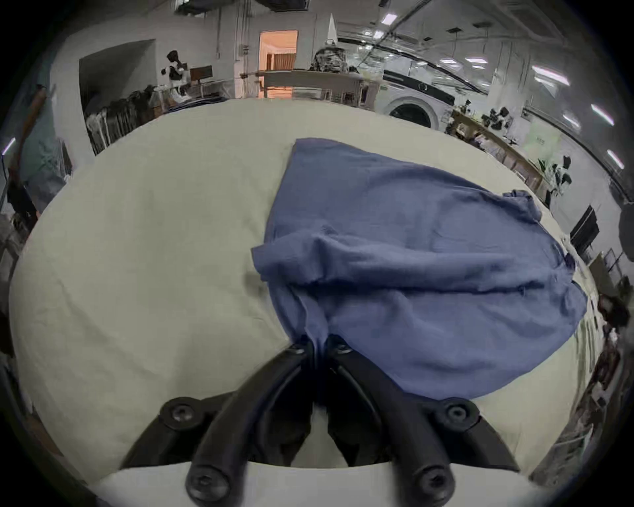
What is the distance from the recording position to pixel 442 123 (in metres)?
0.989

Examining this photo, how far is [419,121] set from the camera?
1051mm

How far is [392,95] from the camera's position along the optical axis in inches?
36.47
